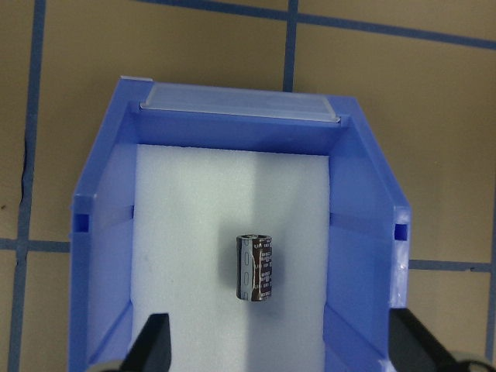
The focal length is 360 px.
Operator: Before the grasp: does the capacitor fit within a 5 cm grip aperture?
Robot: yes
